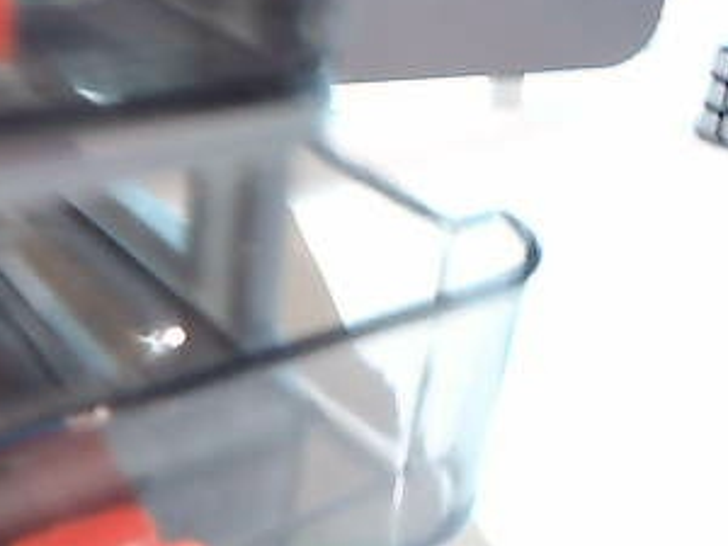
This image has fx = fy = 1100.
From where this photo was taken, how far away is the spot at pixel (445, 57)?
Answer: about 0.707 meters
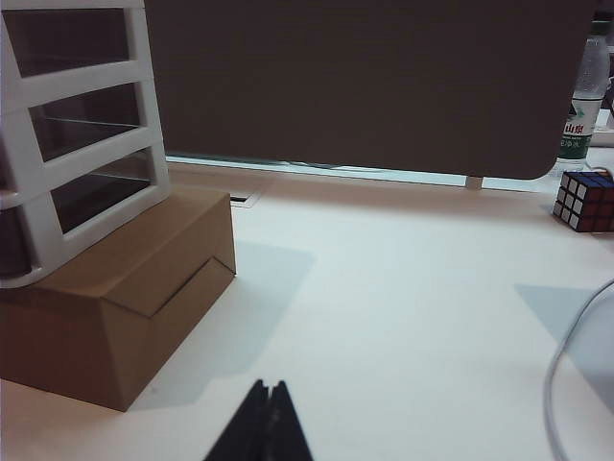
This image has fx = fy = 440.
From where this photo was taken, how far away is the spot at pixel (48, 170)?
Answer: about 0.265 meters
